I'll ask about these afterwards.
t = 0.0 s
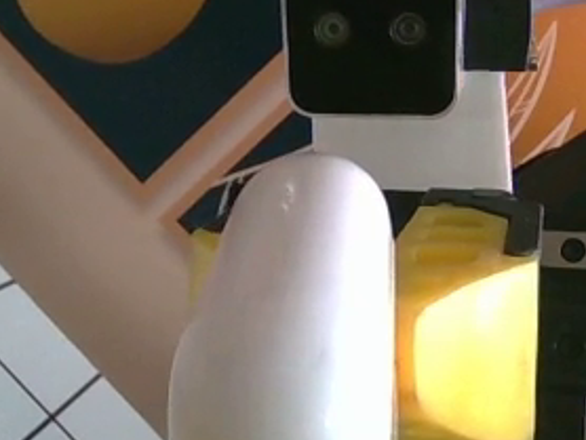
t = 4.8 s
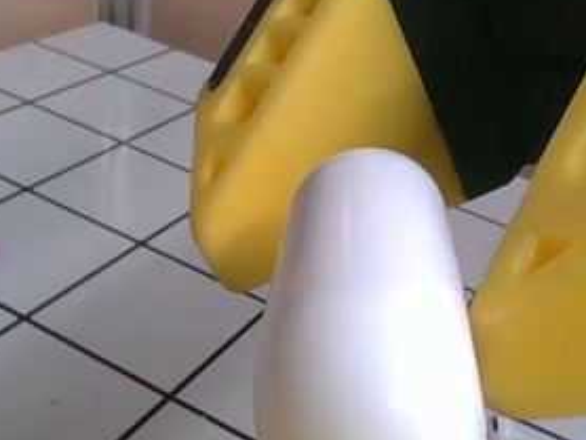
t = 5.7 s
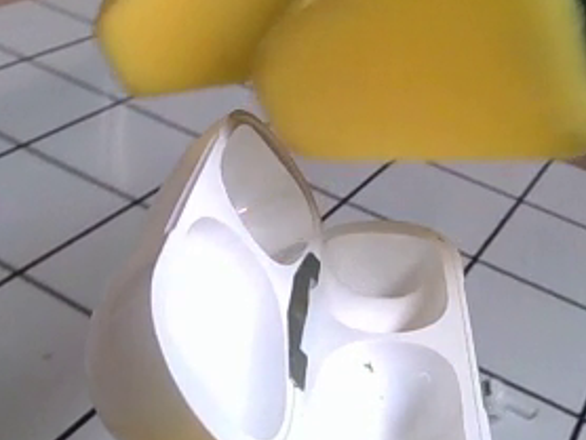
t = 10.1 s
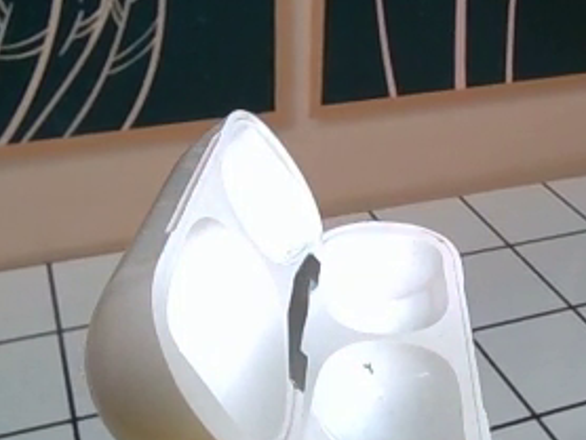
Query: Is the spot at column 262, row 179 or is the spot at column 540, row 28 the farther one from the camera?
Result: the spot at column 540, row 28
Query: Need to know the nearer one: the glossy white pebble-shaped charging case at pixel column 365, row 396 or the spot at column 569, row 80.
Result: the glossy white pebble-shaped charging case at pixel column 365, row 396
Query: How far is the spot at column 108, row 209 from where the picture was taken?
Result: 73.4 centimetres
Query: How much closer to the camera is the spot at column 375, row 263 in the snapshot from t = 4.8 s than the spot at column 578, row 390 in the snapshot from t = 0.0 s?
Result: 10.6 centimetres
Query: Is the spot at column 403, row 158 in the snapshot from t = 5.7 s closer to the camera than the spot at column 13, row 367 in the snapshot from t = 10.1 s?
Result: yes
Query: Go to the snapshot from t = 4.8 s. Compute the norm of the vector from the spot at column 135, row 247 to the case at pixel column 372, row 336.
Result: 48.3 centimetres
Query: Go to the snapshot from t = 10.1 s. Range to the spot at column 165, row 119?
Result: 71.1 centimetres
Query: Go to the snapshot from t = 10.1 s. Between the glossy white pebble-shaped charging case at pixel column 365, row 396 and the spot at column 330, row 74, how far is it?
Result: 66.9 centimetres
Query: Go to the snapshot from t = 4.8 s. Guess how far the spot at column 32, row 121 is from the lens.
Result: 67.1 centimetres
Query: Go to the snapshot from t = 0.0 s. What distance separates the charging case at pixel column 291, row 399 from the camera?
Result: 7.6 centimetres
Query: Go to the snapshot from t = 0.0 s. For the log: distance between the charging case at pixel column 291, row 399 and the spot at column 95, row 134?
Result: 66.7 centimetres
